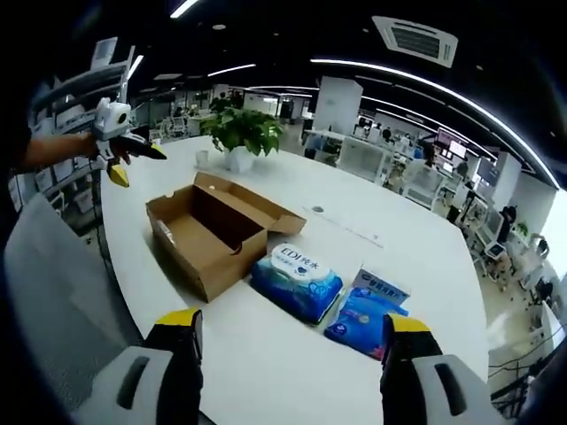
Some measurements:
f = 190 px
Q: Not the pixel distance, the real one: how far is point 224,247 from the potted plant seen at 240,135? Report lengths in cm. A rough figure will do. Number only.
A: 51
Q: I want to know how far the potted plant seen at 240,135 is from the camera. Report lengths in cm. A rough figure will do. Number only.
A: 68
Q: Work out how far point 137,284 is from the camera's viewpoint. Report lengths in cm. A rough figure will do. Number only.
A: 27
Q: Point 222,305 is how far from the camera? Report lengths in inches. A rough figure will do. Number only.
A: 12
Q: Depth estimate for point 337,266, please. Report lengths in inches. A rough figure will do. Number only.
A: 17
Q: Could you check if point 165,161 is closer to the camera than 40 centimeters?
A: no
